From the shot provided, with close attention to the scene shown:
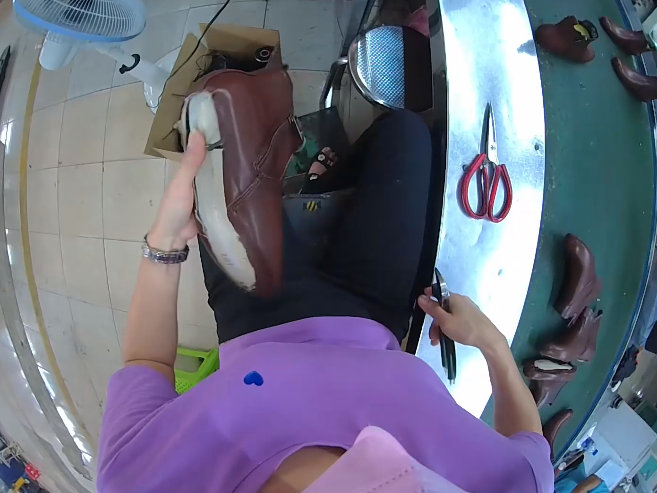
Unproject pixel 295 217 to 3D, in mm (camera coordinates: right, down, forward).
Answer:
(-61, -52, 526)

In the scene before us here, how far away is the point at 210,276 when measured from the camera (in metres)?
0.469

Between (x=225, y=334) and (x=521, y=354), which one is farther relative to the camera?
(x=521, y=354)

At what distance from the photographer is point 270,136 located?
0.270 m

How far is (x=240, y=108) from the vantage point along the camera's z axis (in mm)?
226

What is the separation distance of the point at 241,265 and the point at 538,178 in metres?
0.528

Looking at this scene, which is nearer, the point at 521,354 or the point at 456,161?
the point at 456,161

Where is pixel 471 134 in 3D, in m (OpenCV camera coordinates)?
(0.241, -0.183, 0.413)

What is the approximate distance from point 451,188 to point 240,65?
860 mm

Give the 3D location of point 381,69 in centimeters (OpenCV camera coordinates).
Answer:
(14.5, -44.8, 63.4)

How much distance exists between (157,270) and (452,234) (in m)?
0.429

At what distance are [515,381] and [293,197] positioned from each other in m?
0.474

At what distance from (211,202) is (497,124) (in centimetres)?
46.5

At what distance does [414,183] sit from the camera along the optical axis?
455mm

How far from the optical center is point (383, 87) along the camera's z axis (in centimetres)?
64.7

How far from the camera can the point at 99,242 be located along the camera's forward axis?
3.731 feet

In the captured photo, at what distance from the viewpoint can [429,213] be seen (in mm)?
452

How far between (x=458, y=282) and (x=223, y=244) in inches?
14.92

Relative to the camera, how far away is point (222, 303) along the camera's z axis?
1.469 ft

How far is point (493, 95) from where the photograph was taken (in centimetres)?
39.8
